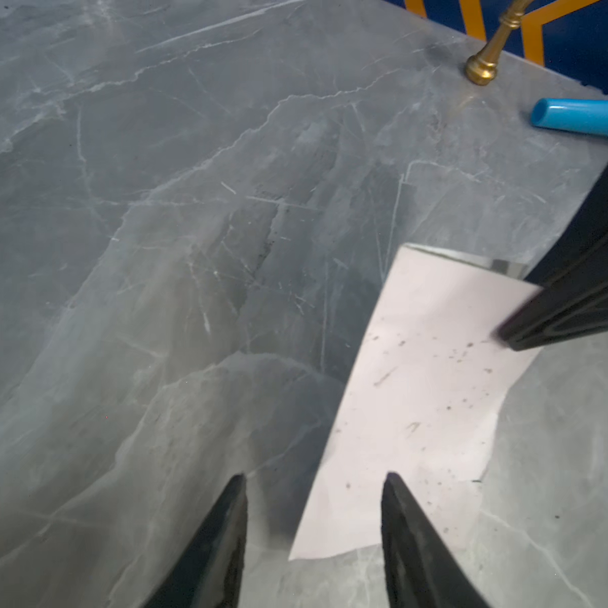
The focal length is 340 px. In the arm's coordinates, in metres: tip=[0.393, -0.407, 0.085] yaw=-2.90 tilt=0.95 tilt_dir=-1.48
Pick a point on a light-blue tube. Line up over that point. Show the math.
Light-blue tube: at (606, 119)
Going straight down, the gripper lands at: (287, 487)
Gap right in the picture ≈ 0.279 m
Gap up in the picture ≈ 0.275 m
Picture right, in the arm's axes = (cos(yaw), sin(yaw)) = (cos(-2.90), sin(-2.90)) = (-0.971, -0.239)
Picture up, in the arm's axes = (-sin(yaw), cos(yaw)) = (0.239, -0.971)
Move = gap right × picture right + gap up × picture up = 0.279 × (-0.971, -0.239) + 0.275 × (0.239, -0.971) = (-0.205, -0.334) m
Goal = tip + move = (0.393, -0.407) + (-0.205, -0.334) = (0.188, -0.741) m
Length of the move = √((-0.205)² + (-0.334)²) = 0.392 m
Lined up before moving (within 0.02 m)? 0.392 ≥ 0.02, so no
